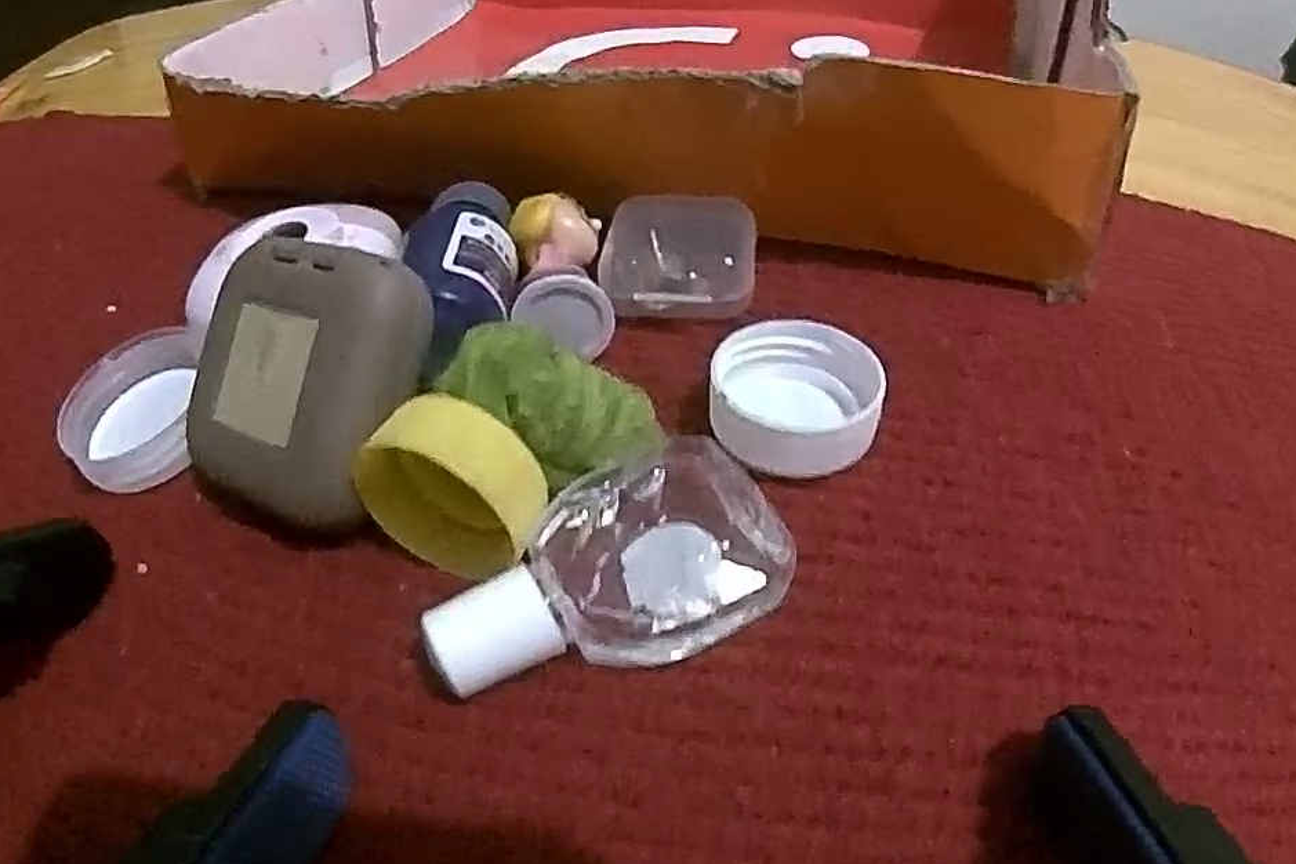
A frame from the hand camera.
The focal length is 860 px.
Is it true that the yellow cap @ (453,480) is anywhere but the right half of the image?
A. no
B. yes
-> B
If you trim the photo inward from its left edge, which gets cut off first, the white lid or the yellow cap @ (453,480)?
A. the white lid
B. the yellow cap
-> B
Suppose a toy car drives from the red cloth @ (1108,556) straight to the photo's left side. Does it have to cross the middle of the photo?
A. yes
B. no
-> A
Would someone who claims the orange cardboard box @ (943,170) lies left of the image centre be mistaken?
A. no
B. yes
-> B
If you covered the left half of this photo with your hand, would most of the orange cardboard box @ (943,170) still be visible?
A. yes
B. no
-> A
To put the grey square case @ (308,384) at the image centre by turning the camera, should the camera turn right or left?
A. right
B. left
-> B
